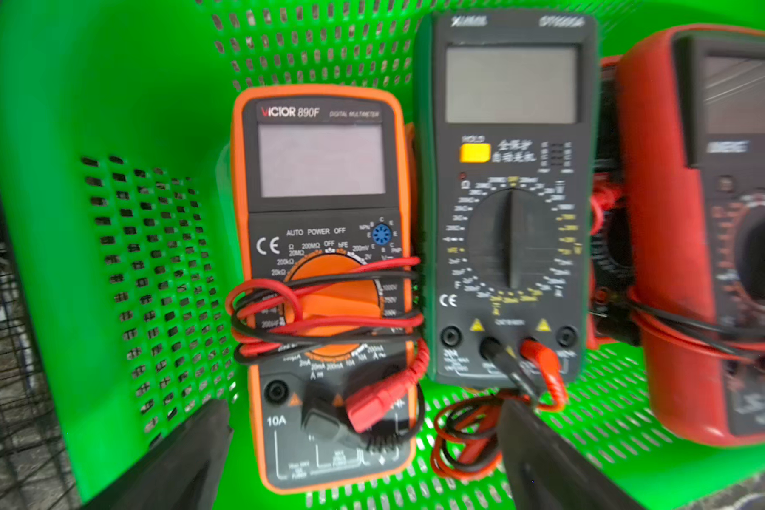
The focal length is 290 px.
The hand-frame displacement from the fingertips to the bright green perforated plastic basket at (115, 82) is 97 millimeters to the left, 94 millimeters up and 66 millimeters forward.
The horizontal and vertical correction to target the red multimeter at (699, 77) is 150 millimeters to the right and 97 millimeters up.
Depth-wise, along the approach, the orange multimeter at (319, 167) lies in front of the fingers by 65 millimeters.
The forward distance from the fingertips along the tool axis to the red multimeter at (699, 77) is 85 millimeters.
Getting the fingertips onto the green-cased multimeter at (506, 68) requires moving 65 millimeters to the right, 100 millimeters up and 90 millimeters forward.
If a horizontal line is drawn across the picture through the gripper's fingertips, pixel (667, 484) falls below it.
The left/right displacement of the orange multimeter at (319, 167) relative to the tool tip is 19 millimeters to the left.
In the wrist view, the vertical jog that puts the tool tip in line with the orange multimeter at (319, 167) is 64 millimeters up.
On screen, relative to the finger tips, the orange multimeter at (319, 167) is higher.
